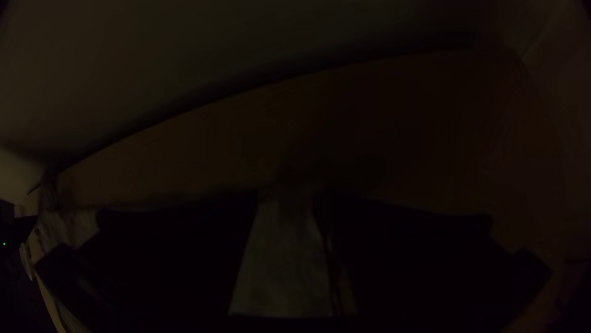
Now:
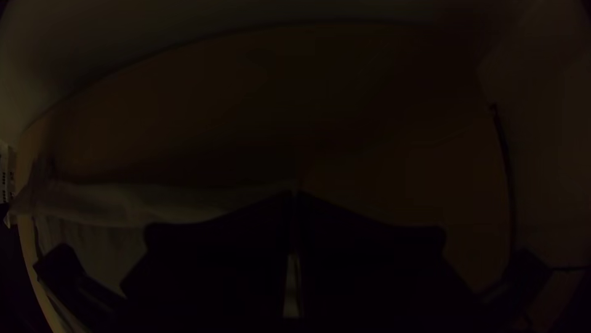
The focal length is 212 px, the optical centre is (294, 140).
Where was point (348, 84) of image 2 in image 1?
[427, 183]
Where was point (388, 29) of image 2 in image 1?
[456, 57]
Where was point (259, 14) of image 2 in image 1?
[254, 54]
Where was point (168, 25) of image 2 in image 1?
[122, 95]
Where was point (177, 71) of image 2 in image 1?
[146, 175]
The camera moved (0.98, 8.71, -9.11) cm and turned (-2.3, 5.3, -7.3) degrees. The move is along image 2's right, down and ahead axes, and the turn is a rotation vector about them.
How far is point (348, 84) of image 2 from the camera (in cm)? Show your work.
Match in image 1: (427, 183)
Lens distortion: too large to triangulate
Estimated depth: about 20.4 cm
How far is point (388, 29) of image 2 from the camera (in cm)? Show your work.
Match in image 1: (456, 57)
Lens distortion: too large to triangulate
Estimated depth: about 22.9 cm
